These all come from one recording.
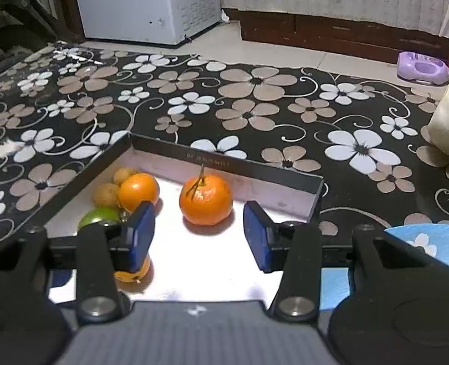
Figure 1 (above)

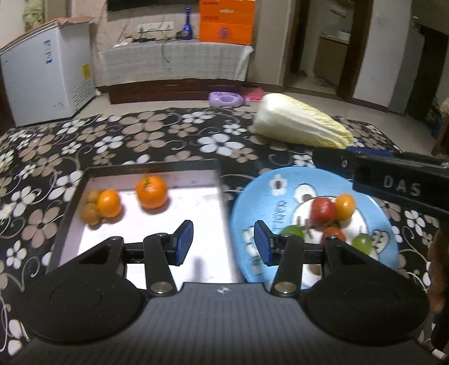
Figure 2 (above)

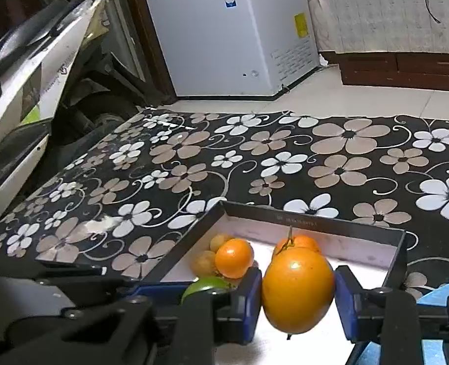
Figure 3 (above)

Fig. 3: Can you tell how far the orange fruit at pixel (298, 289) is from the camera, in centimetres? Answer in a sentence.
I'd estimate 12.6 cm.
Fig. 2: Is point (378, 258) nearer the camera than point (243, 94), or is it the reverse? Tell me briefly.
Should be point (378, 258).
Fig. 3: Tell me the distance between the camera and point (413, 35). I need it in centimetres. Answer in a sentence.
It's roughly 141.3 cm from the lens.
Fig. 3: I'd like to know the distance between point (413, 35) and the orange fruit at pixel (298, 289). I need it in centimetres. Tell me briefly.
About 168.3 cm.
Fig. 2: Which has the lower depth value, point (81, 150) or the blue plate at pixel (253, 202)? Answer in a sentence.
The blue plate at pixel (253, 202) sits closer.
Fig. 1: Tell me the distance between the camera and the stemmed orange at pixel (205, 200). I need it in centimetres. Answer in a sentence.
The depth is 23.7 cm.
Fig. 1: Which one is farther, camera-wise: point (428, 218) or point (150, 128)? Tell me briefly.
Point (150, 128), by depth.
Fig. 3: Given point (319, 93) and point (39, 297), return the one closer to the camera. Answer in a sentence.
I'd say point (39, 297).
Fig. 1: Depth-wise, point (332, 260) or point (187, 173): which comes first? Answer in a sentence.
Point (332, 260) is the nearer one.
